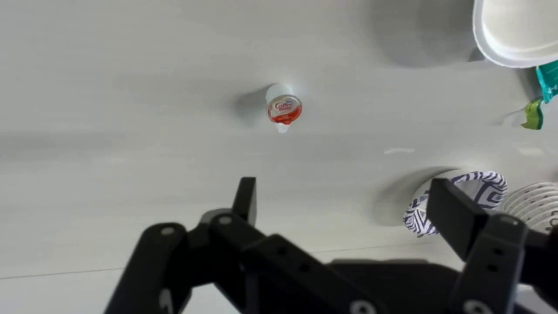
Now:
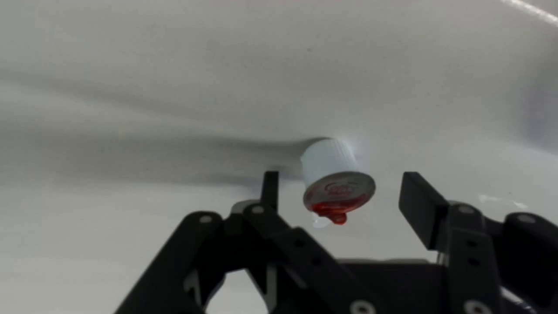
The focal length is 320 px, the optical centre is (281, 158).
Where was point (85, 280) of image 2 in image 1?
[167, 203]
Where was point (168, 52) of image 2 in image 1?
[188, 55]
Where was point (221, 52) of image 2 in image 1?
[211, 50]
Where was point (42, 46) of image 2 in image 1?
[137, 64]
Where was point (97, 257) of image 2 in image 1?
[172, 184]
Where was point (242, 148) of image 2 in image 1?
[234, 97]
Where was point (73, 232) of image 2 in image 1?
[158, 166]
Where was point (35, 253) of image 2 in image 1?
[139, 184]
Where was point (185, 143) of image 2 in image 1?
[205, 99]
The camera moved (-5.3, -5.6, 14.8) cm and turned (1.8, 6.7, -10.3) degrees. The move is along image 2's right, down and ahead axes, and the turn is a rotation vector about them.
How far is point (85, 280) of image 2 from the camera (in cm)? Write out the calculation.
Same point in image 1: (167, 203)
Lens distortion: small
With the camera's turn undone = (167, 203) rotated by (-1.8, -6.7, 10.3) degrees = (115, 190)
Parallax in y = 190 - 280 = -90 px
Pixels from centre = 190 - 158 = 32 px
Depth = (focal length * move down - pixels from centre * move ahead) / parallax = (320 * (-5.6) - 32 * 14.8) / (-90) = (-1792 - 473.6) / (-90) = -2265.6 / (-90) = 25.2 cm
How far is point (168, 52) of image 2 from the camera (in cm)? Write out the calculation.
Same point in image 1: (188, 55)
Lens distortion: small
With the camera's turn undone = (188, 55) rotated by (-1.8, -6.7, 10.3) degrees = (167, 44)
Parallax in y = 44 - 52 = -8 px, too small to triangulate
Depth by eye: about 12.4 cm
